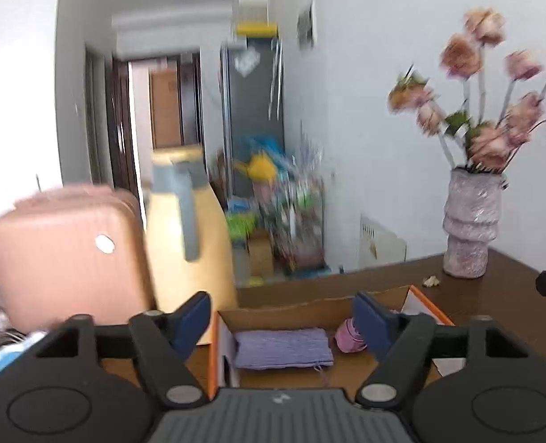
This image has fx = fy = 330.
**Question:** The open cardboard box located at (285, 309) and the point at (281, 66): which one is nearer to the camera? Reply in plain English.
**Answer:** In the comparison between the open cardboard box located at (285, 309) and the point at (281, 66), the closer to the camera is the open cardboard box located at (285, 309).

**Question:** How far off is the folded lilac cloth from whoever took this picture (m)? Reply in plain English.
**Answer:** The estimated depth of the folded lilac cloth from the camera is 0.443 meters.

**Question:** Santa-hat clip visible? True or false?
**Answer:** False

